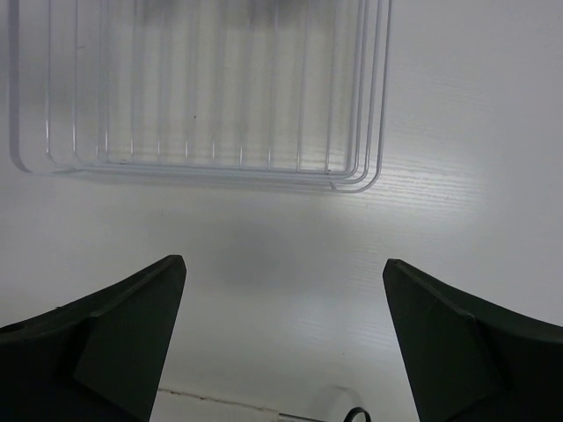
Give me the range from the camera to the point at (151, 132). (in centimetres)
Approximately 38.7 centimetres.
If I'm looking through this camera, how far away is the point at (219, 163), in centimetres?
Maybe 38.3 centimetres.
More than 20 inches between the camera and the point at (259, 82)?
Nope
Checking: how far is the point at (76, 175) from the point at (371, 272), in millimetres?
Estimated: 356 millimetres.
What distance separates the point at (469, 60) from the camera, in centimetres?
Depth: 35.2 centimetres.
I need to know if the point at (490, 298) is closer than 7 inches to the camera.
Nope
